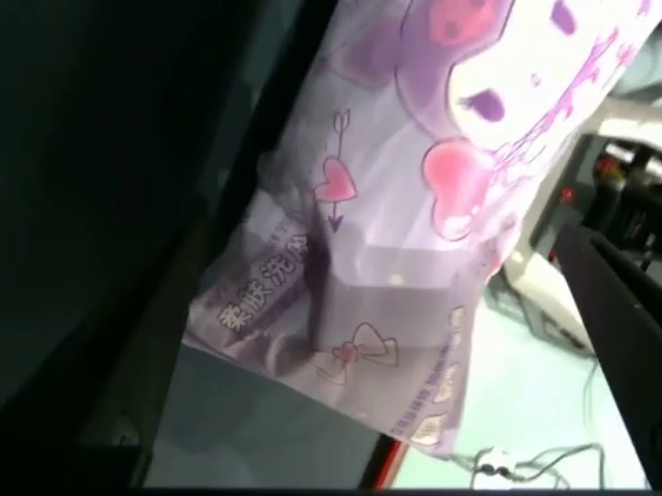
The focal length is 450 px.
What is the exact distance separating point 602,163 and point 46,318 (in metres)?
0.94

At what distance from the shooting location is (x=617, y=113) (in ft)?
2.69

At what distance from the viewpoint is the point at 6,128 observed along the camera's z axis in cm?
22.8

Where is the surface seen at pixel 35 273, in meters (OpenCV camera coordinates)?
(-0.154, 0.013, 0.241)

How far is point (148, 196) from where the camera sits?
236mm

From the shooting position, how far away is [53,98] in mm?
228

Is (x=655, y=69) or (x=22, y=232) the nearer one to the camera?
(x=22, y=232)

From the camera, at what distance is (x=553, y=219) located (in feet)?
2.94

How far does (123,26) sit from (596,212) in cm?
88.5

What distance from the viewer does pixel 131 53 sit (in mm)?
228

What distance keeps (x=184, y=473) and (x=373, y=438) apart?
10.8 cm

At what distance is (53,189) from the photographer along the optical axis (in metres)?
0.23

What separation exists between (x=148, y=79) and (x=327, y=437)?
0.683 feet

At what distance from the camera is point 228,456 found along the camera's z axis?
0.825 feet

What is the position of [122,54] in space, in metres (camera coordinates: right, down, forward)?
(-0.102, -0.095, 0.228)

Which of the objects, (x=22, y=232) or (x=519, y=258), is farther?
(x=519, y=258)

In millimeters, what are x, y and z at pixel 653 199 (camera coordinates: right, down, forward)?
(571, -87, 777)

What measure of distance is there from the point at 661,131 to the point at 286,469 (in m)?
0.90

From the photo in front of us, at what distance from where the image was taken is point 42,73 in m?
0.23

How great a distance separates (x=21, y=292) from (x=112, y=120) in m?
0.10

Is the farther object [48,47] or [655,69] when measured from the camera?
[655,69]
